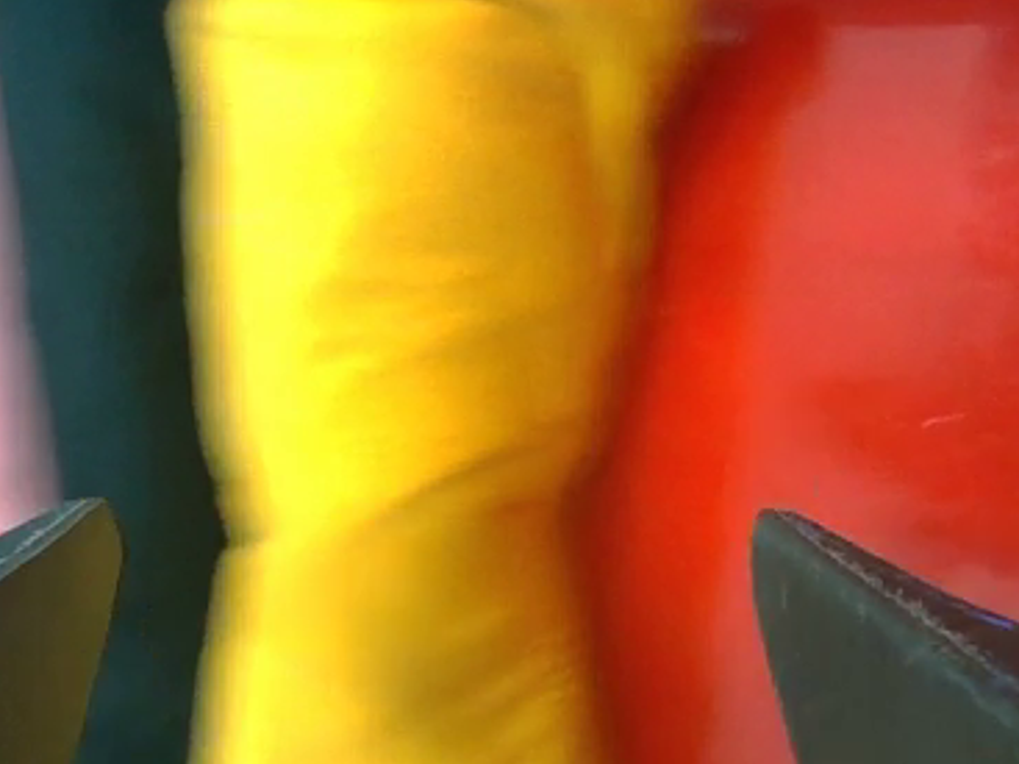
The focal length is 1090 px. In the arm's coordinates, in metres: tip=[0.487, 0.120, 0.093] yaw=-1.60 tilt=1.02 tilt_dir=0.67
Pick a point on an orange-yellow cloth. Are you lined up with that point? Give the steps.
Orange-yellow cloth: at (423, 106)
Spot straight below the gripper: (721, 450)
Offset right in the image ~ -0.027 m
Offset up in the image ~ 0.059 m
Image right, in the arm's axes = (cos(yaw), sin(yaw)) = (cos(-1.60), sin(-1.60)) = (-0.029, -1.000)
Image up, in the arm's axes = (-sin(yaw), cos(yaw)) = (1.000, -0.029)
Move = offset right * image right + offset up * image up = -0.027 * (-0.029, -1.000) + 0.059 * (1.000, -0.029) = (0.060, 0.025) m
New position = tip + move = (0.487, 0.120) + (0.060, 0.025) = (0.547, 0.145) m
Length of the move = sqrt(0.060**2 + 0.025**2) = 0.065 m
Lined up (within 0.02 m)? 0.065 >= 0.02, so no
